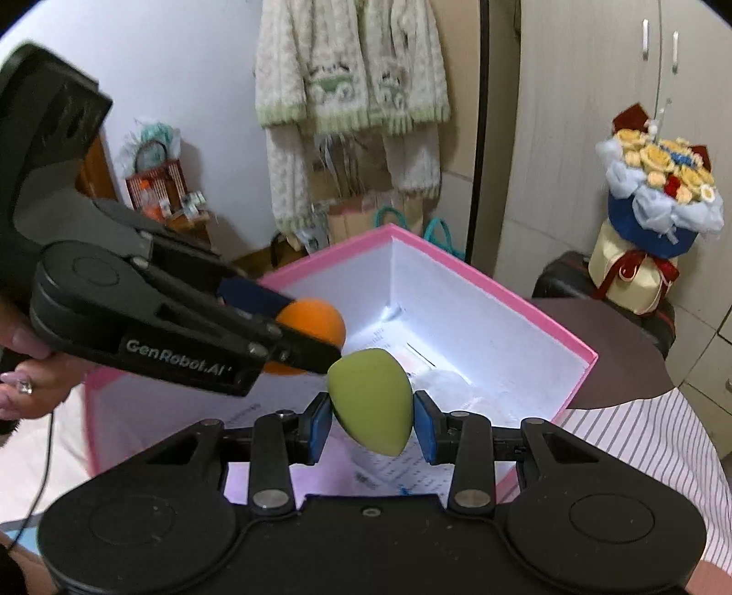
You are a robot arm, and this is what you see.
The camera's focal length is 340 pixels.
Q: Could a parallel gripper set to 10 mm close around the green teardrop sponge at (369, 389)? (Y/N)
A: N
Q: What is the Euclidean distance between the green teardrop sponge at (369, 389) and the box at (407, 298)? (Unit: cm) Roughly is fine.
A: 21 cm
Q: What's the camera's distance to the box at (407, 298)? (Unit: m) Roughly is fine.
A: 0.33 m
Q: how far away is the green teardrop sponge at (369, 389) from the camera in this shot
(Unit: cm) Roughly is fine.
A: 13 cm
